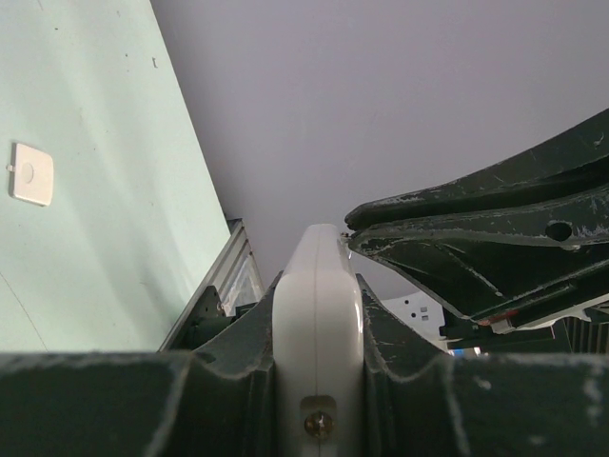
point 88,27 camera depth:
47.4 centimeters
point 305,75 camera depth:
69.2 centimeters
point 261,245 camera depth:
84.5 centimeters
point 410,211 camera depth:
16.8 centimeters
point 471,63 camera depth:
64.8 centimeters
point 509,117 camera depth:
67.3 centimeters
